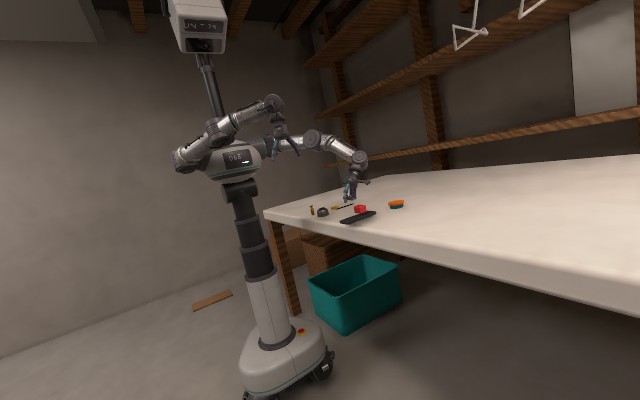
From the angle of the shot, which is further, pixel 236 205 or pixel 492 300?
pixel 492 300

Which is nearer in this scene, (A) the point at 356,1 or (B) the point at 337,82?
(A) the point at 356,1

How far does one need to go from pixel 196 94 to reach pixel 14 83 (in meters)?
1.397

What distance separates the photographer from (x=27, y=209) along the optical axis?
2.271m

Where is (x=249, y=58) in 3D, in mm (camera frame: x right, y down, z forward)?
(-846, -1698, 3178)

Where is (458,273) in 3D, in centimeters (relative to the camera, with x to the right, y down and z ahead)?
(105.6, 56.0, 201.9)

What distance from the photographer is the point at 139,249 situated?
8.770ft

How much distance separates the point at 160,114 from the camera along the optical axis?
273.8 cm

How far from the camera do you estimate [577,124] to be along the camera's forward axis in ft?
4.136

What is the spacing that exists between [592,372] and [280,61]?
146.87 inches

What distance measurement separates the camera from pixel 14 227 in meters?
2.234

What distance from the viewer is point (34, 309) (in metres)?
2.305

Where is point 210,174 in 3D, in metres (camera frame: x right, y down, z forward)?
(-0.449, -0.104, 1.085)

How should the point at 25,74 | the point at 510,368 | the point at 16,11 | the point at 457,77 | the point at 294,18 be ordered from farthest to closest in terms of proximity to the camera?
the point at 294,18 > the point at 25,74 > the point at 457,77 > the point at 16,11 > the point at 510,368

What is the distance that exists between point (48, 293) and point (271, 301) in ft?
8.192

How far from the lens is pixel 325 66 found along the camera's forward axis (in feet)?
10.593

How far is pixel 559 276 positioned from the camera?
1.473 ft

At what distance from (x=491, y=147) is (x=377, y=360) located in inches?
68.04

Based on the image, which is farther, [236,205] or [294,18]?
[294,18]

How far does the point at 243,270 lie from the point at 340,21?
3084 mm

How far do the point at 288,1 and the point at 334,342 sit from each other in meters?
3.396

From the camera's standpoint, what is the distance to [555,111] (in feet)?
5.446

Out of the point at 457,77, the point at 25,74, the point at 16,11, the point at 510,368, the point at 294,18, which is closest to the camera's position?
the point at 510,368
